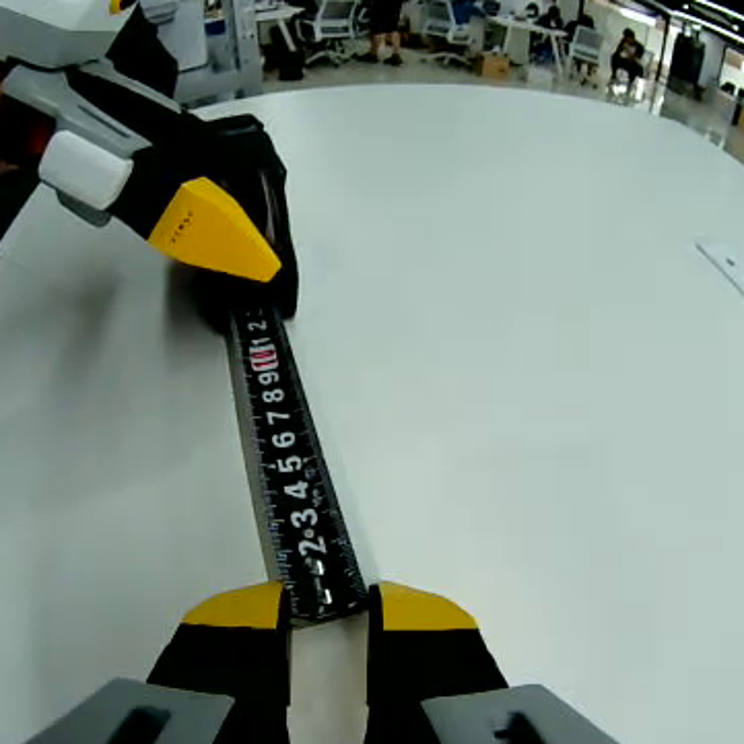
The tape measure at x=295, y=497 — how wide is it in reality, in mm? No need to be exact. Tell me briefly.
It measures about 25 millimeters.

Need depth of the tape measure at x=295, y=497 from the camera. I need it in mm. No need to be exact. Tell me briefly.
I'd estimate 129 millimeters.

